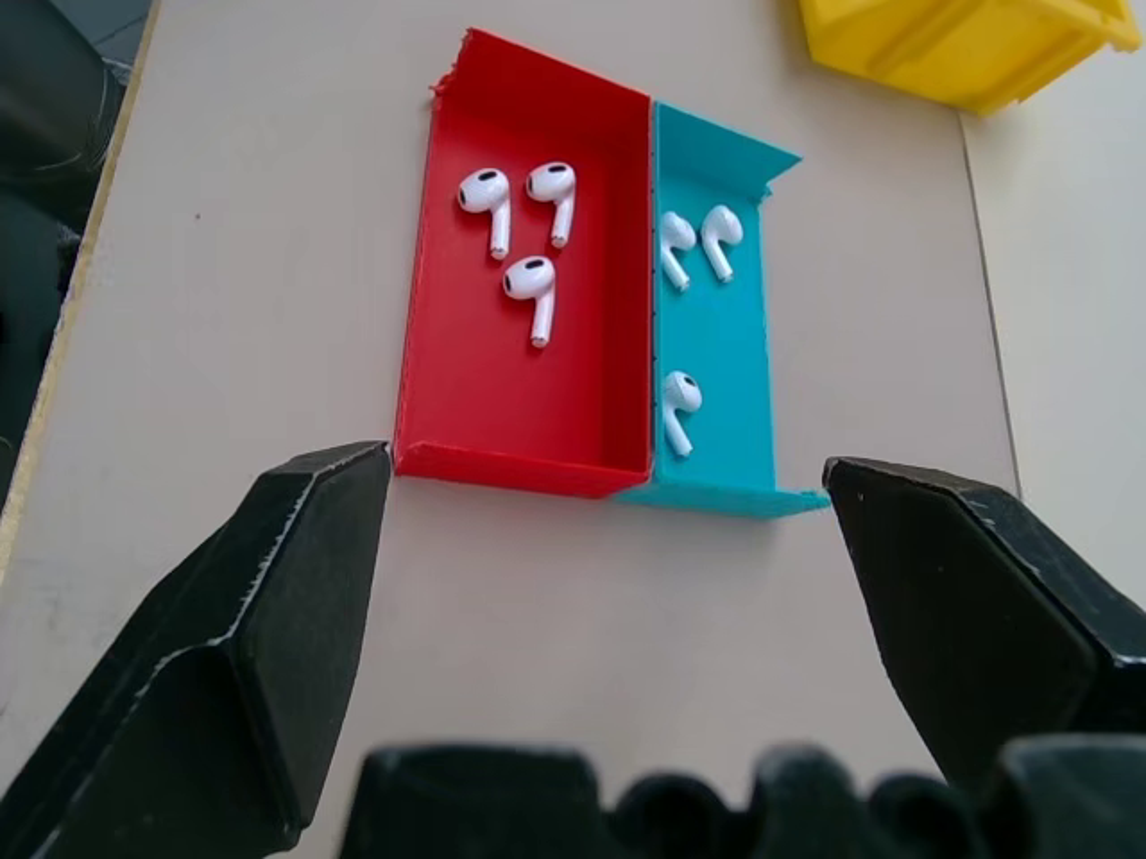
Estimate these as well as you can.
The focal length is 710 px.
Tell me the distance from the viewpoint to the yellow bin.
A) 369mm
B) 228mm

A

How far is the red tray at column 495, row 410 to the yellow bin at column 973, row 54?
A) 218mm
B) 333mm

B

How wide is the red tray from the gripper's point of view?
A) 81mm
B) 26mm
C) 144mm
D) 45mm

A

